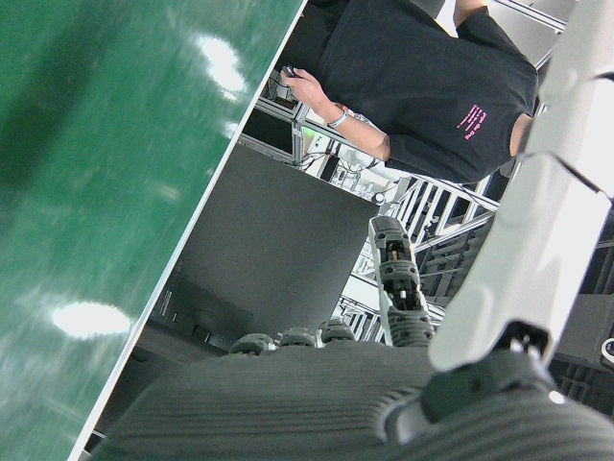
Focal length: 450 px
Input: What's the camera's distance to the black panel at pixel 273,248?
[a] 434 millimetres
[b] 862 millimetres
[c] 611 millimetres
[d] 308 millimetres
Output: c
